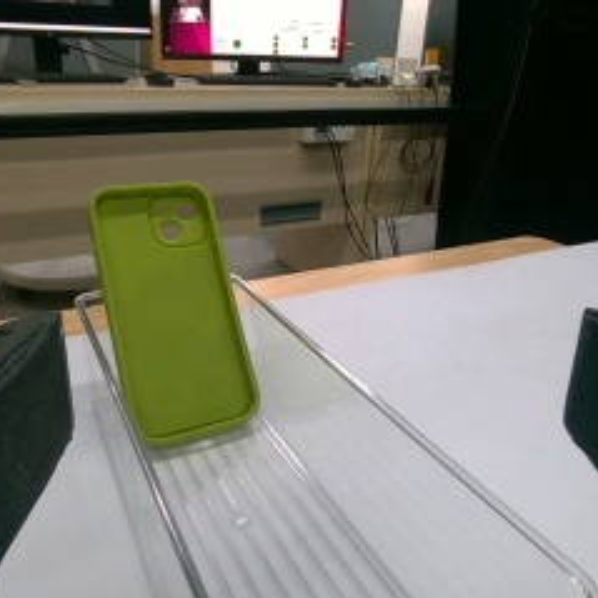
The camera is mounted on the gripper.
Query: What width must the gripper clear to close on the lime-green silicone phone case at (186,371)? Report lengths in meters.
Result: approximately 0.075 meters
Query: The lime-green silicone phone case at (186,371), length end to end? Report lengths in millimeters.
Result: approximately 155 millimeters
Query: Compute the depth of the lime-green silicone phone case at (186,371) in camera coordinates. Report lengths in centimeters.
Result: approximately 31.5 centimeters
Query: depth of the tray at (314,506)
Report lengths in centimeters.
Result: approximately 26.2 centimeters
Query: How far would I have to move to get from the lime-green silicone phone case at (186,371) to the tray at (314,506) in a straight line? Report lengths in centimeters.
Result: approximately 10.4 centimeters
